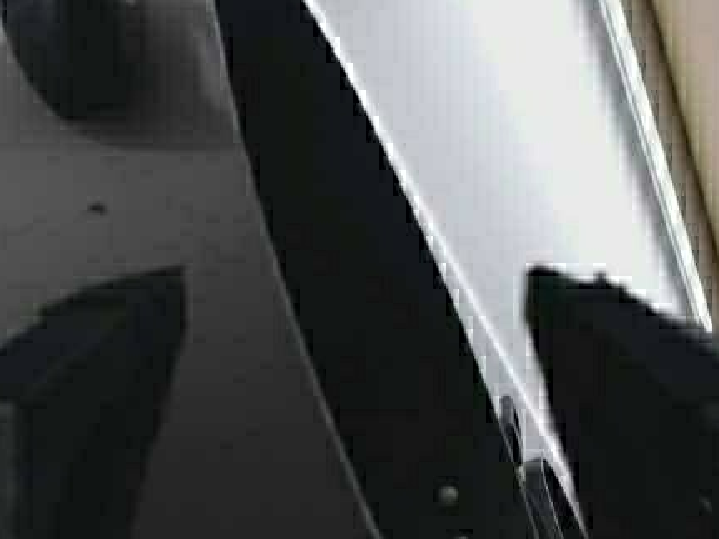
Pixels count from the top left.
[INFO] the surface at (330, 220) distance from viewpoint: 49.9 cm.
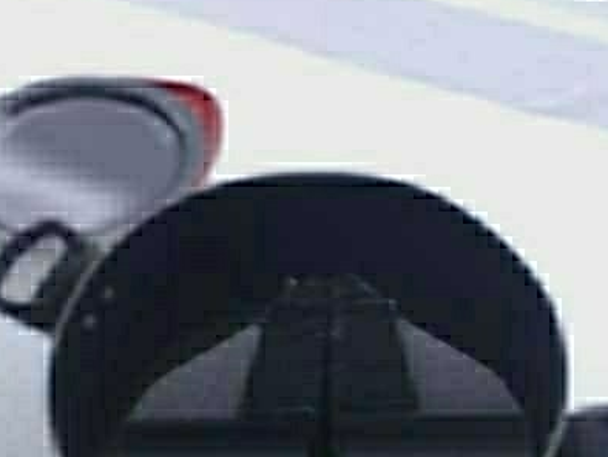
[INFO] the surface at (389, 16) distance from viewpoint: 83.9 cm.
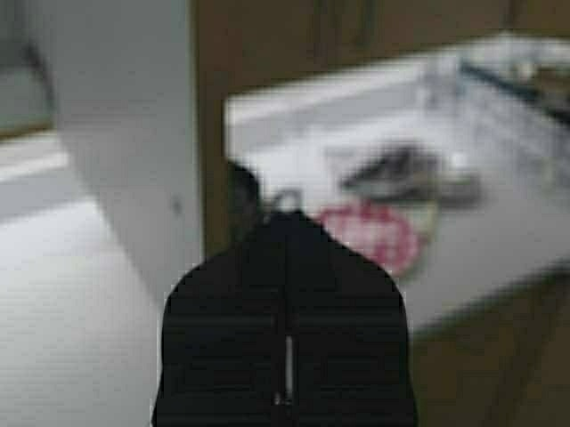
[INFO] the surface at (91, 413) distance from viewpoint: 71.6 cm.
